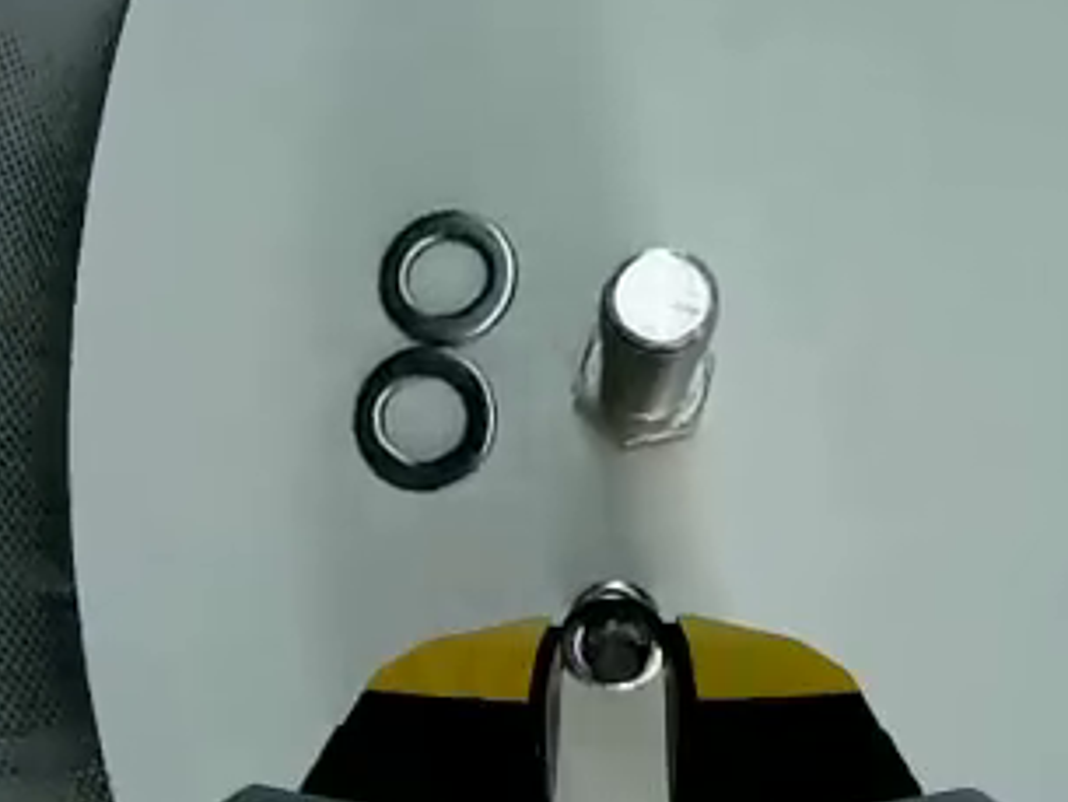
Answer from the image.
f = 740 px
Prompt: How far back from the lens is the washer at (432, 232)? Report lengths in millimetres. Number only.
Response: 194

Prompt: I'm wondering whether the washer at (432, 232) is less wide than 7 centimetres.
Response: yes

